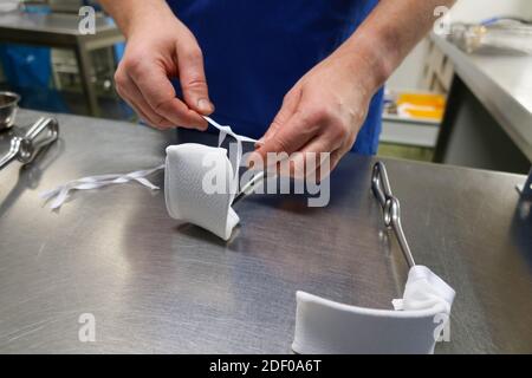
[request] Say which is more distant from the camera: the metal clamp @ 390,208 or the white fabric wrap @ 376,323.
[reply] the metal clamp
